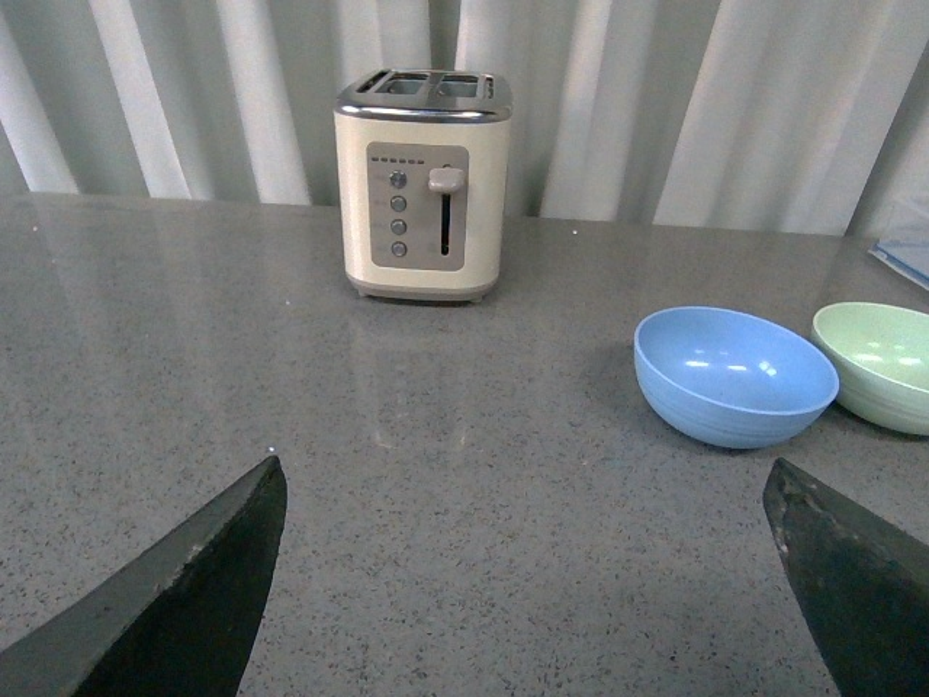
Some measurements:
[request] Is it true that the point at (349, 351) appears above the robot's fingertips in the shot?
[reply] yes
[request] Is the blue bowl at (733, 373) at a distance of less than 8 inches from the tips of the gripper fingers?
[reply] no
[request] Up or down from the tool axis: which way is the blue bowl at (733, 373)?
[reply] down
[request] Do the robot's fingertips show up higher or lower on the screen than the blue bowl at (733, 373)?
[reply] lower
